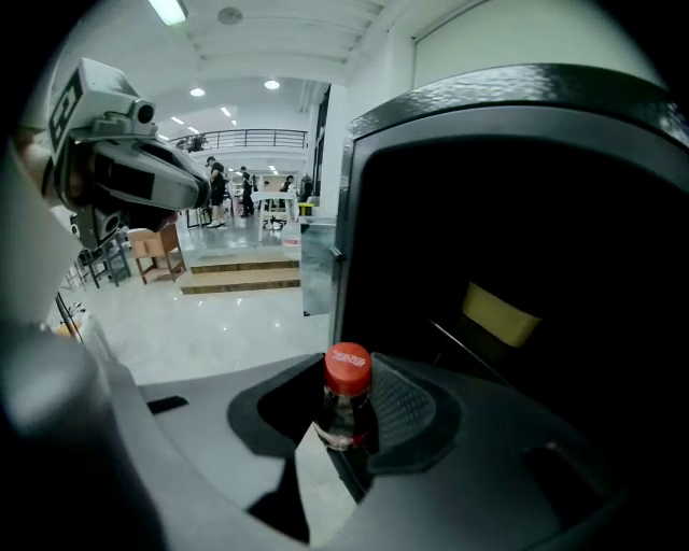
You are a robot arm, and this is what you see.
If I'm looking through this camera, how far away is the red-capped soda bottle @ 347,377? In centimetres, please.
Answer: 9.3 cm
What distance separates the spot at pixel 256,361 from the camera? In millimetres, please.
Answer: 968 mm
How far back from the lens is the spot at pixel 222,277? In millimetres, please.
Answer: 1713 mm
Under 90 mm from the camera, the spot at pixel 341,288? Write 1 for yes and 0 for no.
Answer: 0
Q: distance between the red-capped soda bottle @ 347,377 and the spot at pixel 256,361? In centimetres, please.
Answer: 120.4 cm
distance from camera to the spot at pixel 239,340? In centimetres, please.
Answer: 109.2 cm
